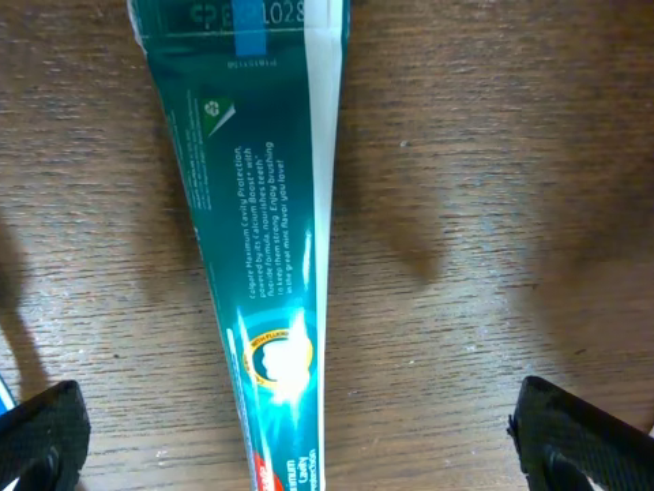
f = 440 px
[INFO] side shift to align with the toothpaste tube: Left by 0.9 centimeters.
[INFO] end effector to the toothpaste tube axial: 0.6 centimeters.
[INFO] up-down alignment to the toothpaste tube, tool frame: Up by 6.9 centimeters.
